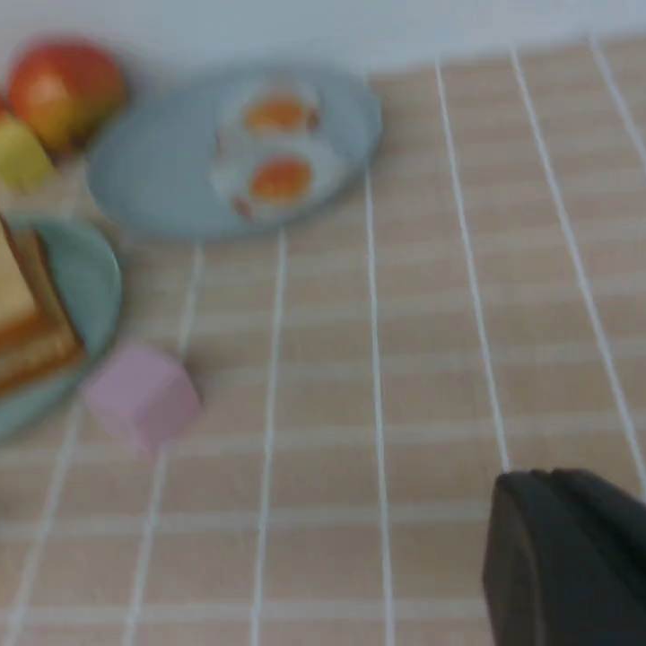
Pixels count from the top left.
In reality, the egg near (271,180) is 8 centimeters wide.
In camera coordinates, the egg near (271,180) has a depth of 48 centimeters.
